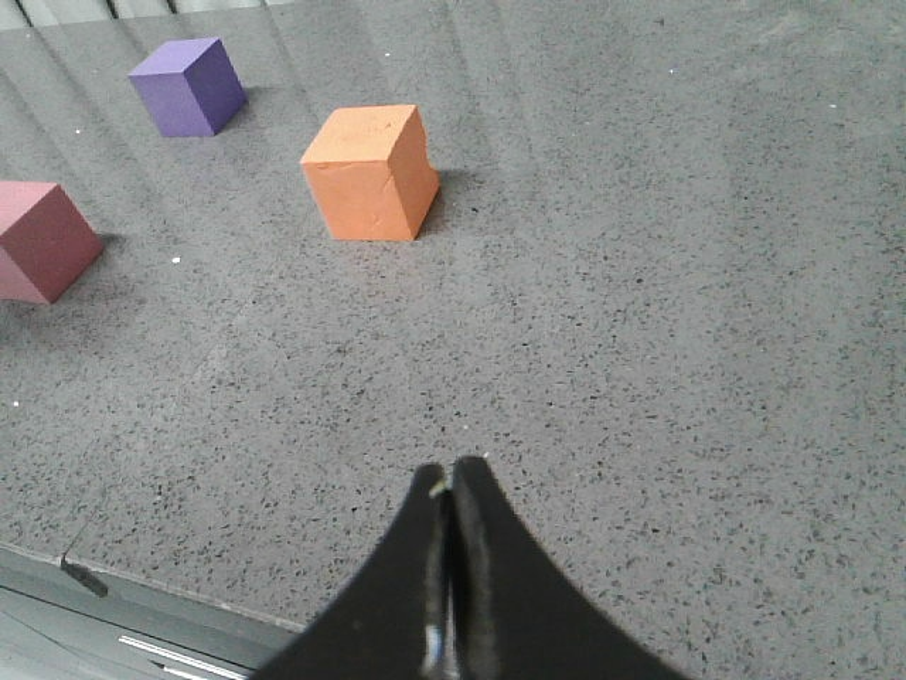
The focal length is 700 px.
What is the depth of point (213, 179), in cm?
55.7
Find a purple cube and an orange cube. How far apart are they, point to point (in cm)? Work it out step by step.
Purple cube: pixel (187, 84), depth ≈ 58.0 cm
Orange cube: pixel (370, 173), depth ≈ 41.8 cm
Offset across the image ≈ 20.0 cm
Depth offset = 58.0 - 41.8 = 16.2 cm
Straight-line distance = sqrt(offset across the image^2 + depth offset^2) = sqrt(20.0^2 + 16.2^2) = 25.7 cm
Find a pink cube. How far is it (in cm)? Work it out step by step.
Location: (48, 244)
Edges: (51, 183), (51, 302)
Size in pixels = 302 - 183 = 119 px
Actual size ≈ 8.1 cm
Depth = focal length * actual size / size in pixels = 700 * 8.1 / 119 = 47.6 cm
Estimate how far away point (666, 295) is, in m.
0.368
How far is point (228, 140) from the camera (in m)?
0.598
